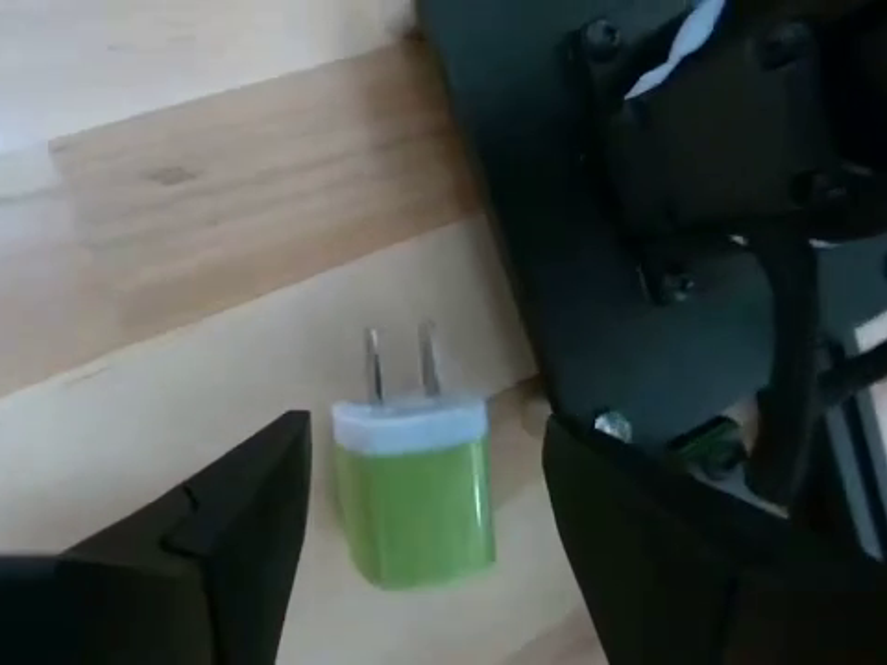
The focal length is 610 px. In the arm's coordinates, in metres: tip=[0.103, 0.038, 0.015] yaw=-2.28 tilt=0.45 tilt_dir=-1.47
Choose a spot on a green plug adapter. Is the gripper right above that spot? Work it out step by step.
Green plug adapter: pixel (413, 440)
Spot straight below the gripper: (402, 424)
Offset right in the image: about 0.002 m
Offset up in the image: about -0.004 m
Image right, in the arm's axes = (cos(yaw), sin(yaw)) = (cos(-2.28), sin(-2.28)) = (-0.651, -0.759)
Image up, in the arm's axes = (-sin(yaw), cos(yaw)) = (0.759, -0.651)
Move = offset right * image right + offset up * image up = 0.002 * (-0.651, -0.759) + (-0.004) * (0.759, -0.651) = (-0.004, 0.001) m
New position = tip + move = (0.103, 0.038) + (-0.004, 0.001) = (0.099, 0.039) m
Length of the move = sqrt((-0.004)^2 + 0.001^2) = 0.004 m
Lined up (within 0.02 m)? 0.004 < 0.02, so yes
